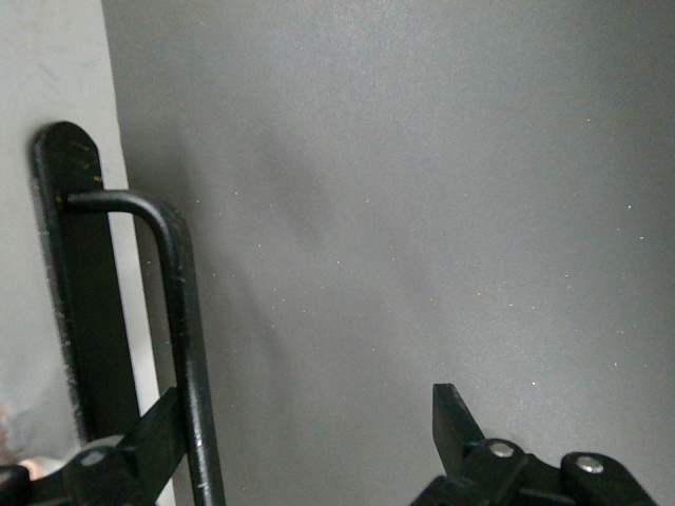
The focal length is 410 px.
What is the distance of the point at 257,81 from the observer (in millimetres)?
260

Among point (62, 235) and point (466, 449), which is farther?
point (62, 235)

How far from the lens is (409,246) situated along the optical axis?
27.4cm

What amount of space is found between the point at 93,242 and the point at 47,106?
4.9 cm

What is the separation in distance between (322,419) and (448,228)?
164 mm

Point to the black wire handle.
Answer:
(180,349)

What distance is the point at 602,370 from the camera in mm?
284

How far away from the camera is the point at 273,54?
10.11 inches

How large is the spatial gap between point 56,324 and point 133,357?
37 mm

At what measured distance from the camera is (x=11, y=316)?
12.7 centimetres

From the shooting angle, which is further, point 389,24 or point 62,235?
point 389,24

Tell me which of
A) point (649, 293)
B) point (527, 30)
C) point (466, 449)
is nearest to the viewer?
point (466, 449)

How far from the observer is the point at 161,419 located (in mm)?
127

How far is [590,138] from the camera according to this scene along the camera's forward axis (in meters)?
0.259

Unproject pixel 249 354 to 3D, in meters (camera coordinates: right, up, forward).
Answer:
(-0.065, -0.069, 0.291)

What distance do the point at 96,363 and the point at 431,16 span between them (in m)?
0.258

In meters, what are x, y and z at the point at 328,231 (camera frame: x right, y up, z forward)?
(-0.008, 0.017, 0.275)

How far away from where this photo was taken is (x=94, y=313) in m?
0.149
